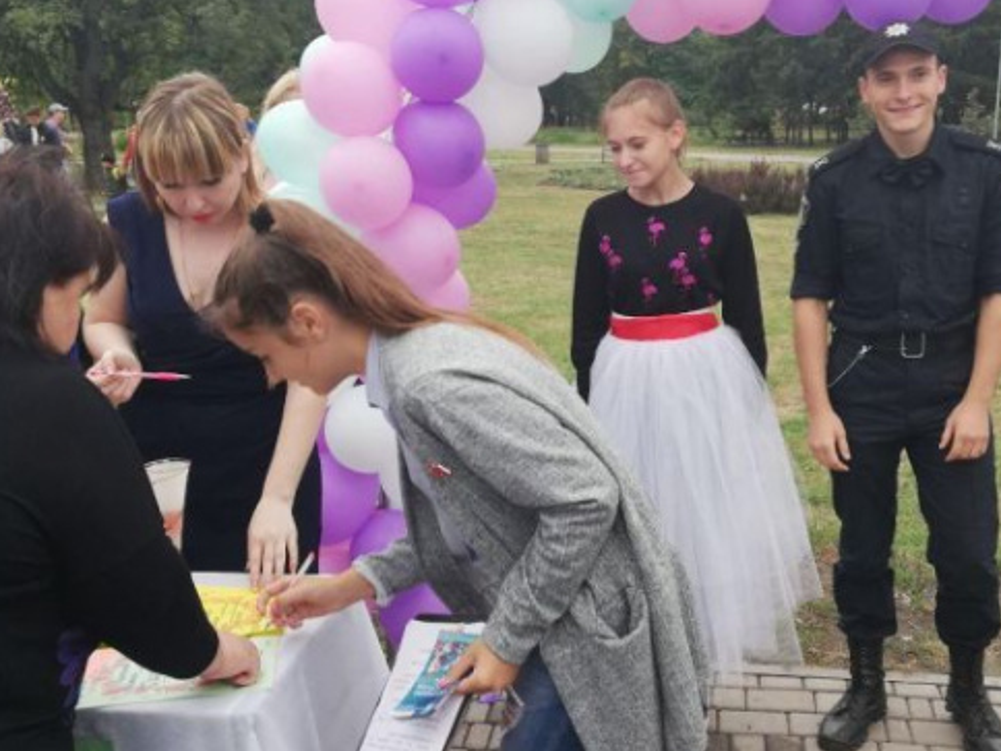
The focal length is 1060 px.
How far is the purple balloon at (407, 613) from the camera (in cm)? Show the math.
Edges: (381, 632), (438, 597)
Physical size ≈ 22.3 cm
Size in pixels = √((438 - 381)² + (632 - 597)²) = 67 px
Distance from the camera = focal length · physical size / size in pixels = 1060 · 22.3 / 67 = 352.8 cm
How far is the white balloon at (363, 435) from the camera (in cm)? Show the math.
Edges: (359, 385), (359, 473)
Physical size ≈ 28.1 cm
Size in pixels = 473 - 385 = 88 px
Distance from the camera = focal length · physical size / size in pixels = 1060 · 28.1 / 88 = 338.5 cm
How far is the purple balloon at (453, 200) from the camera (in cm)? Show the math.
Edges: (416, 202), (493, 171)
Physical size ≈ 27.5 cm
Size in pixels = √((493 - 416)² + (202 - 171)²) = 83 px
Distance from the camera = focal length · physical size / size in pixels = 1060 · 27.5 / 83 = 351.2 cm
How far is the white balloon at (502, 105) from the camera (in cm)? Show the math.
Edges: (462, 102), (543, 102)
Physical size ≈ 26.5 cm
Size in pixels = 543 - 462 = 81 px
Distance from the camera = focal length · physical size / size in pixels = 1060 · 26.5 / 81 = 346.8 cm
